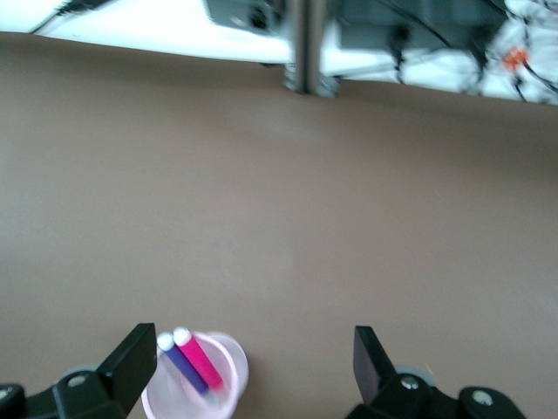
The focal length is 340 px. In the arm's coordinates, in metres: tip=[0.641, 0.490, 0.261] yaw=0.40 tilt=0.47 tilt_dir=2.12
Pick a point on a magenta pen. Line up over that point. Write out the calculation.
Magenta pen: at (197, 358)
Spot straight below the gripper: (287, 333)
Gap right in the image: about -0.078 m
Gap up in the image: about -0.020 m
Image right, in the arm's axes = (cos(yaw), sin(yaw)) = (cos(0.40), sin(0.40)) = (0.921, 0.389)
Image up, in the arm's axes = (-sin(yaw), cos(yaw)) = (-0.389, 0.921)
Move = gap right * image right + gap up * image up = -0.078 * (0.921, 0.389) + (-0.020) * (-0.389, 0.921) = (-0.064, -0.049) m
Target = tip + move = (0.641, 0.490) + (-0.064, -0.049) = (0.577, 0.441) m
Distance to move = sqrt((-0.064)^2 + (-0.049)^2) = 0.081 m
Lined up to begin with (within 0.02 m)? 0.081 >= 0.02, so no
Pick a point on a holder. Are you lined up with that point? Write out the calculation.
Holder: at (177, 397)
Spot straight below the gripper: (287, 333)
Gap right in the image: about -0.102 m
Gap up in the image: about -0.056 m
Image right, in the arm's axes = (cos(yaw), sin(yaw)) = (cos(0.40), sin(0.40)) = (0.921, 0.389)
Image up, in the arm's axes = (-sin(yaw), cos(yaw)) = (-0.389, 0.921)
Move = gap right * image right + gap up * image up = -0.102 * (0.921, 0.389) + (-0.056) * (-0.389, 0.921) = (-0.072, -0.091) m
Target = tip + move = (0.641, 0.490) + (-0.072, -0.091) = (0.569, 0.399) m
Distance to move = sqrt((-0.072)^2 + (-0.091)^2) = 0.116 m
Lined up (within 0.02 m)? 0.116 >= 0.02, so no
